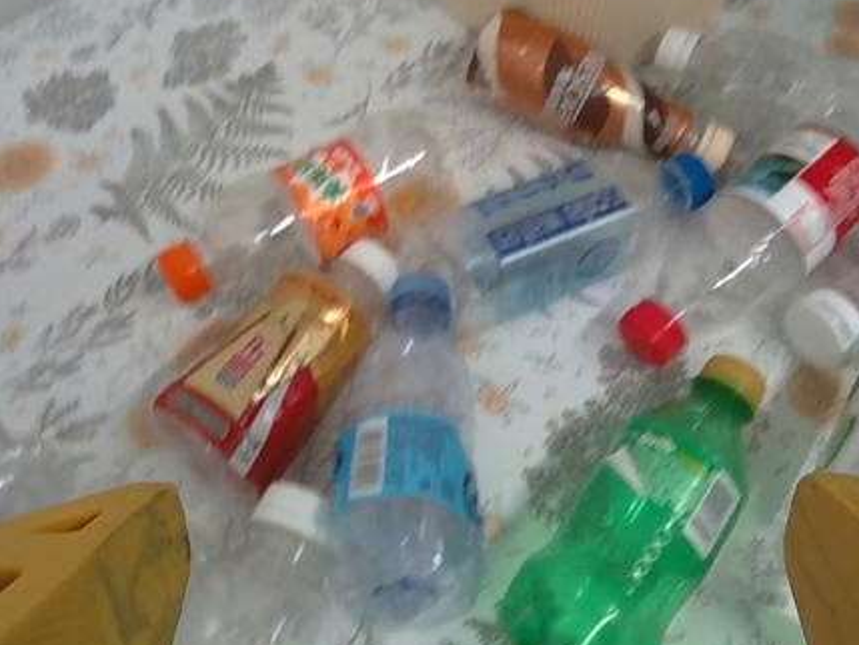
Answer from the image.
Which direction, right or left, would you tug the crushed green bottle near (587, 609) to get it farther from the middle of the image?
right
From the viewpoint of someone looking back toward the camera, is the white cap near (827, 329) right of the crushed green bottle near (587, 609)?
no
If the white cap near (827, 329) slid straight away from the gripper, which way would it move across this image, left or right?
right
